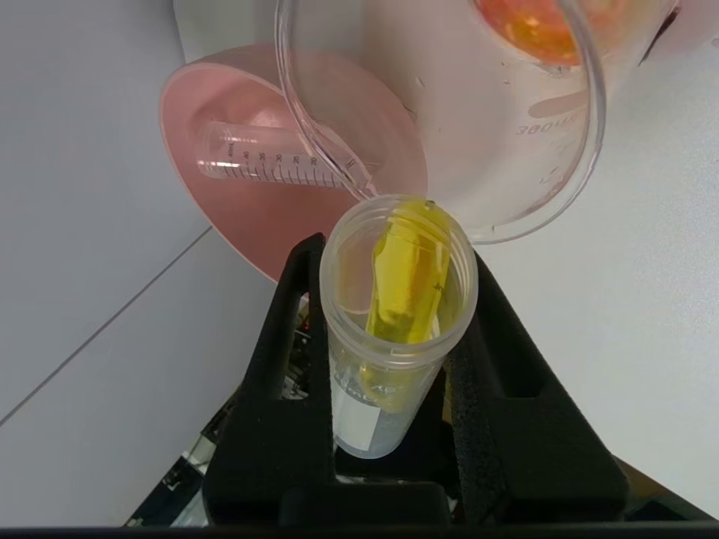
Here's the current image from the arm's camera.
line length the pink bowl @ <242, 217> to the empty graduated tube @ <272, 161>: 6.2cm.
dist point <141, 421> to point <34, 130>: 37.2cm.
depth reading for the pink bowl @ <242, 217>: 30.1cm.
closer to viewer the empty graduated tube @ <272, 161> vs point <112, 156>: The empty graduated tube @ <272, 161>.
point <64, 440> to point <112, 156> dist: 27.2cm.
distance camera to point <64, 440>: 42.0cm.
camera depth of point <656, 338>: 26.6cm.
